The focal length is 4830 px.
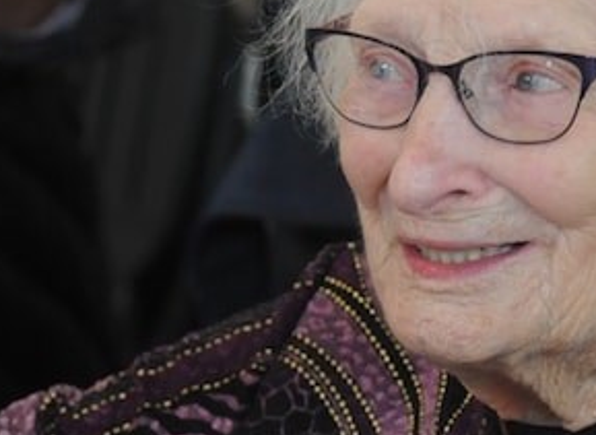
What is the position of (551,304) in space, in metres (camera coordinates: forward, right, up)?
(3.27, 0.17, -0.06)

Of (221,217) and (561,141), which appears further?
(221,217)

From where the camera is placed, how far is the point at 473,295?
3.26 metres

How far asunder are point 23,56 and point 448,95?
68.3 inches

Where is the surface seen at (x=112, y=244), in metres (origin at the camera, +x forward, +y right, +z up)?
(7.12, -0.27, -0.04)

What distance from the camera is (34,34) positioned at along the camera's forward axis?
4.94 metres

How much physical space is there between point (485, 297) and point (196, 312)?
1567 millimetres

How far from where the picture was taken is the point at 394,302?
333 cm

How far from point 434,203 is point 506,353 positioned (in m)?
0.12

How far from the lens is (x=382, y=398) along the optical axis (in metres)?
3.64

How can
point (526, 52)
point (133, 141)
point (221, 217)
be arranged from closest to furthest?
1. point (526, 52)
2. point (221, 217)
3. point (133, 141)

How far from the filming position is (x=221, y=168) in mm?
7241

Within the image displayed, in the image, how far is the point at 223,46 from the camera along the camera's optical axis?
723 centimetres

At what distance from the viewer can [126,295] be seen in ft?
23.9

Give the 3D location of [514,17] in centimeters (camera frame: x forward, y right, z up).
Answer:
(323, 14, 13)

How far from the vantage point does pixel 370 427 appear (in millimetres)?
3610

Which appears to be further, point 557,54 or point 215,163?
point 215,163

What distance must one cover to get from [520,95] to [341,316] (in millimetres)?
538

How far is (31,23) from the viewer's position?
4949 millimetres

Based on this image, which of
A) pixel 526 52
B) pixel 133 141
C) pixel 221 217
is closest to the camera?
pixel 526 52

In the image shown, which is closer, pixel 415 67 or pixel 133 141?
pixel 415 67

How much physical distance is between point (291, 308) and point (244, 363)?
65 mm

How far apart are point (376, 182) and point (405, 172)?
13 cm
